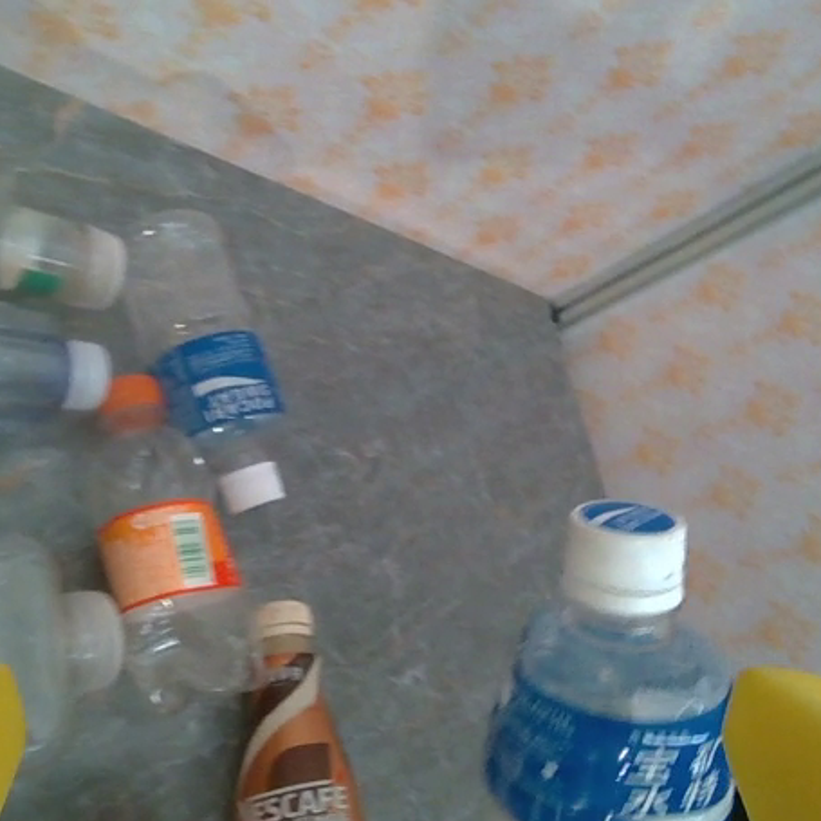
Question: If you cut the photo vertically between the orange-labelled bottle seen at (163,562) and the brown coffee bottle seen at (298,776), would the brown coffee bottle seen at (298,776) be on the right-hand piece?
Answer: yes

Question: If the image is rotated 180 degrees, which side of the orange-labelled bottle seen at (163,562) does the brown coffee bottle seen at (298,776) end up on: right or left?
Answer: left

